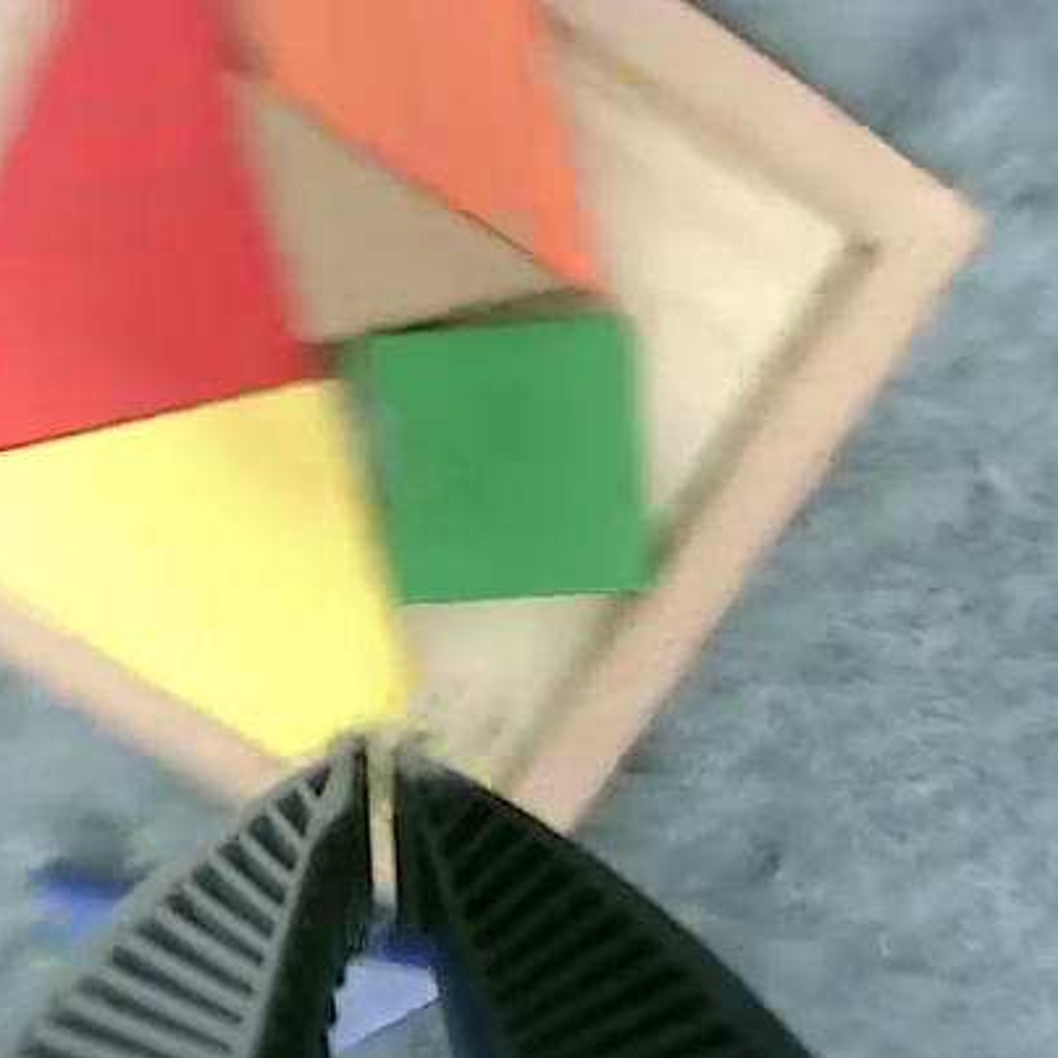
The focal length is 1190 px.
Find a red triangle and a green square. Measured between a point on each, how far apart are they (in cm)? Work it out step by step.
Red triangle: pixel (82, 266), depth ≈ 14.0 cm
Green square: pixel (505, 450), depth ≈ 14.4 cm
Gap across the image ≈ 5.4 cm
Depth gap = 14.4 - 14.0 = 0.4 cm
Total distance = sqrt(gap across the image^2 + depth gap^2) = sqrt(5.4^2 + 0.4^2) = 5.4 cm
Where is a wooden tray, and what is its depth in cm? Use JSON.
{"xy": [880, 234], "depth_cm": 13.5}
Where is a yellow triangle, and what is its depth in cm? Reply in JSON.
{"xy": [187, 565], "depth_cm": 15.0}
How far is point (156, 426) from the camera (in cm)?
14.5
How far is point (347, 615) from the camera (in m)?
0.152
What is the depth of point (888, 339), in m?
0.139
